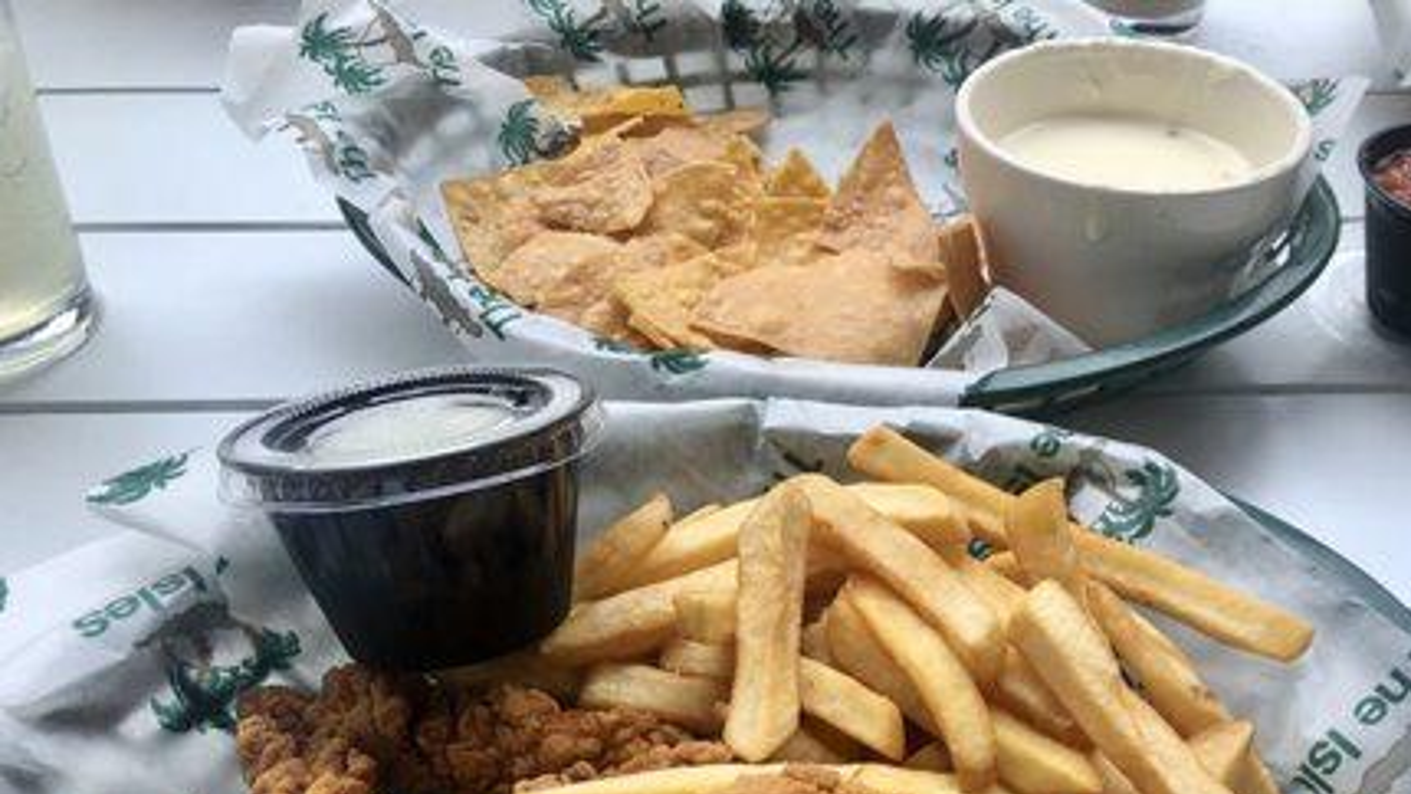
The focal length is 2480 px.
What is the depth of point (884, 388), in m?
0.577
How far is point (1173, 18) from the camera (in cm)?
83.2
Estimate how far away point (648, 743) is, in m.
0.496
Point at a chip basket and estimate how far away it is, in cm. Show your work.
Position in the image: (1127, 355)
Endpoints: (398, 277), (1324, 267)
Apparent size = √((1324 - 398)² + (277 - 267)²) = 926 px
Actual size ≈ 22.7 cm
Distance = focal length × actual size / apparent size = 2480 × 22.7 / 926 = 60.8 cm
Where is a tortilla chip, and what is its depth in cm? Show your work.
Position in the image: (825, 310)
Endpoints: (697, 310), (940, 310)
Apparent size = 940 - 697 = 243 px
Actual size ≈ 6.0 cm
Distance = focal length × actual size / apparent size = 2480 × 6.0 / 243 = 61.2 cm
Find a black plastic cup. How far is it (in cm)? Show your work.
Position in the image: (424, 506)
Endpoints: (224, 493), (575, 516)
Apparent size = √((575 - 224)² + (516 - 493)²) = 352 px
Actual size ≈ 7.1 cm
Distance = focal length × actual size / apparent size = 2480 × 7.1 / 352 = 50.0 cm
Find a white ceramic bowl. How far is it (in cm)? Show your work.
Position in the image: (1114, 224)
Endpoints: (966, 191), (1297, 172)
Apparent size = √((1297 - 966)² + (191 - 172)²) = 332 px
Actual size ≈ 8.5 cm
Distance = focal length × actual size / apparent size = 2480 × 8.5 / 332 = 63.5 cm
